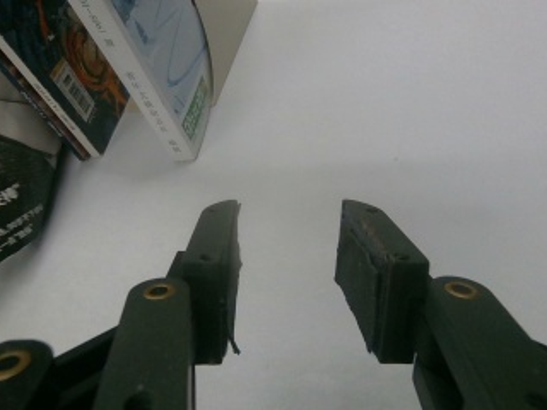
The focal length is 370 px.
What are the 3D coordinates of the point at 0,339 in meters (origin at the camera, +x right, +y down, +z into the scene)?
(-0.152, 0.075, 0.199)

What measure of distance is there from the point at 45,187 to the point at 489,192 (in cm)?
25.3

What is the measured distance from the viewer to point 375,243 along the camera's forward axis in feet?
0.261

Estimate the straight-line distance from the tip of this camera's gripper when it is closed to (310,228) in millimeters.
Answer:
81

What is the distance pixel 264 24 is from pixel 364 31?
3.37 inches

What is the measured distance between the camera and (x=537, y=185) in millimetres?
177

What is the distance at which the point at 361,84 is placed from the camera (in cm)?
24.0

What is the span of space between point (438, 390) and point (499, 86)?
204 mm

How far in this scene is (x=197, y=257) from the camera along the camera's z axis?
7.4cm

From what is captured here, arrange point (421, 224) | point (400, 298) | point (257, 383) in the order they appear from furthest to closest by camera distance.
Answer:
point (421, 224)
point (257, 383)
point (400, 298)

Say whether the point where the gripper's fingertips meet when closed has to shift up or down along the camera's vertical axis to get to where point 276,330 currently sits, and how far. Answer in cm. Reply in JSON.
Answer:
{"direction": "down", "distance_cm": 5.0}

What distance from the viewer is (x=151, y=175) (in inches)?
9.49

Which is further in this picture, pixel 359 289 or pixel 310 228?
pixel 310 228

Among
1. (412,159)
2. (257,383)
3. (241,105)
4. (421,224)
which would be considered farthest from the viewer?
(241,105)

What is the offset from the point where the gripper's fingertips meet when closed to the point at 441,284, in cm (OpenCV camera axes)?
(2.9, 0.9, -4.0)

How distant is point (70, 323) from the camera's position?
0.194m

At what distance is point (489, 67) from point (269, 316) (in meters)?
0.193

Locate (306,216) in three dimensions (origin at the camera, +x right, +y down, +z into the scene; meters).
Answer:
(0.017, 0.006, 0.197)

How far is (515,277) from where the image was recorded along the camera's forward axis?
0.158m

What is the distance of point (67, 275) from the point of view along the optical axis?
0.212 metres

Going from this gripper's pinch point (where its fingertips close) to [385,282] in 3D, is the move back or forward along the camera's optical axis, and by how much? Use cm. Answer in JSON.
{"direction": "back", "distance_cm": 3.9}

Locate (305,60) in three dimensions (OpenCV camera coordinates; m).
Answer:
(0.022, -0.103, 0.267)

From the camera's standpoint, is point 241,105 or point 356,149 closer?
point 356,149

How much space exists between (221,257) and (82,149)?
22.6 centimetres

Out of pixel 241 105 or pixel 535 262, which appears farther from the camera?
pixel 241 105

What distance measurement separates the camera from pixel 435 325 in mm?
66

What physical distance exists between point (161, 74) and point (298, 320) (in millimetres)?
144
